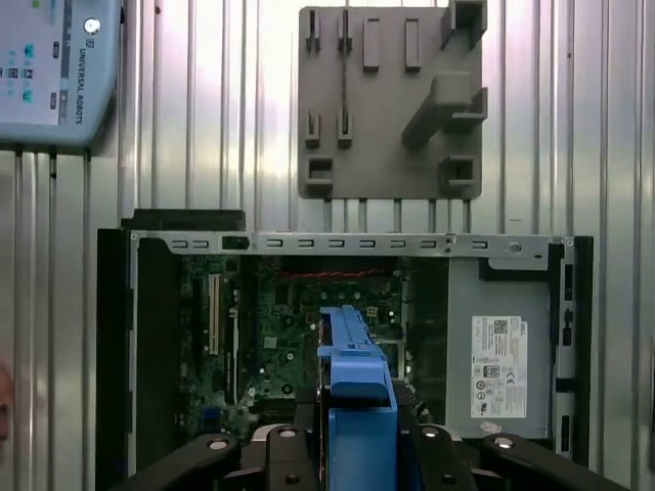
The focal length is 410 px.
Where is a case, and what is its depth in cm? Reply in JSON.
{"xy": [114, 338], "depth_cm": 29.2}
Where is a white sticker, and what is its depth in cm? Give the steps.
Location: (501, 359)
Edges: (498, 418), (500, 317)
Span in the image = √((500 - 498)² + (418 - 317)²) = 101 px
True span ≈ 7.7 cm
Depth = focal length · true span / span in the image = 410 · 7.7 / 101 = 31.3 cm
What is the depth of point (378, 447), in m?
0.12
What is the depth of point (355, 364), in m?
0.13
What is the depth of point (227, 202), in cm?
46.9
